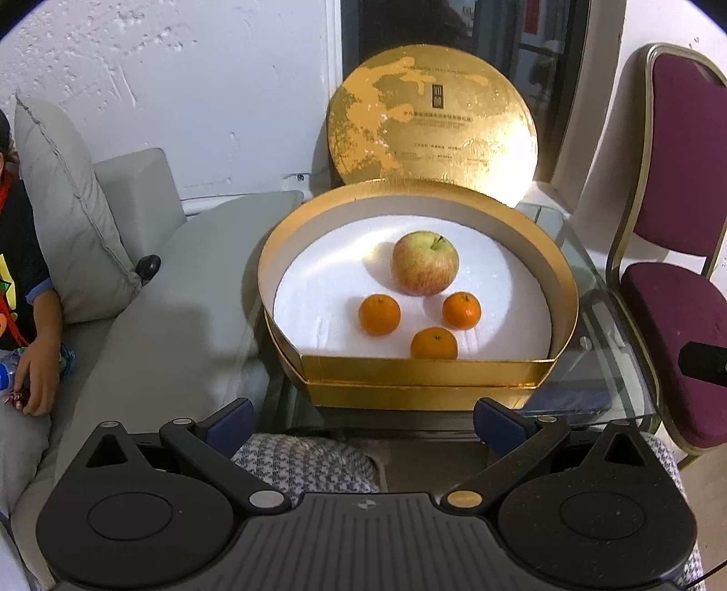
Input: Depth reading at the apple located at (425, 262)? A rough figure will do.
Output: Depth: 36 centimeters.
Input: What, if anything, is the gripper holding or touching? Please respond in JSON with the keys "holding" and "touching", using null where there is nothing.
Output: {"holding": null, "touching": null}
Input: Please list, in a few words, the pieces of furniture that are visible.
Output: Grey sofa, glass-topped table, maroon chair
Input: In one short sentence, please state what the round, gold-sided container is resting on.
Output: The round, gold-sided container is resting on a glass-topped table.
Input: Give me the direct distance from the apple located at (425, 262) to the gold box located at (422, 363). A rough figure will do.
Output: Approximately 13 centimeters.
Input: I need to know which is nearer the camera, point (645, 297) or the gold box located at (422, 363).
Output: The gold box located at (422, 363), by the look of it.
